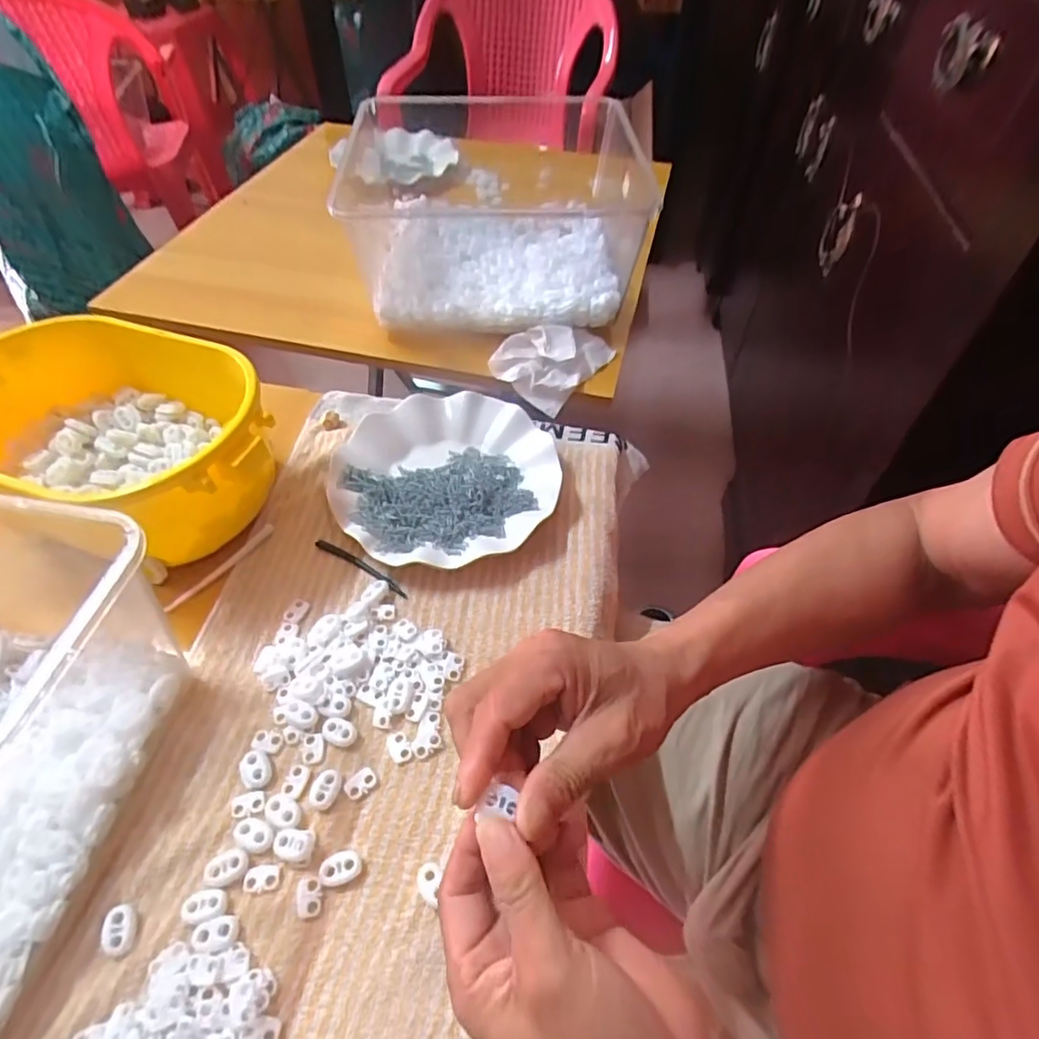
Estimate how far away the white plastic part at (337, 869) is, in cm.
33.2
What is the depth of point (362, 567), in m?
0.452
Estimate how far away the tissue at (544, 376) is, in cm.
63.1
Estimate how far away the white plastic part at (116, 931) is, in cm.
31.2
